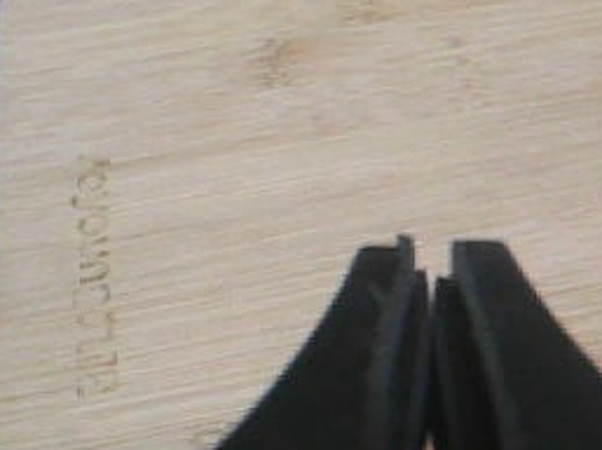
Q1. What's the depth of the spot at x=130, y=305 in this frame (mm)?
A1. 300 millimetres

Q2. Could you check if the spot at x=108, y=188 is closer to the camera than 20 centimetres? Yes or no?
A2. no

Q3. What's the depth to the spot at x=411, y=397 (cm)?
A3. 10.0 centimetres

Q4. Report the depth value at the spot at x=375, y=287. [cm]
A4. 10.9 centimetres

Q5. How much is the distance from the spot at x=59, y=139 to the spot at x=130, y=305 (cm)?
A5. 5.6 centimetres

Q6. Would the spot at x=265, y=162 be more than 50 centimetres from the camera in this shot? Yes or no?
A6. no

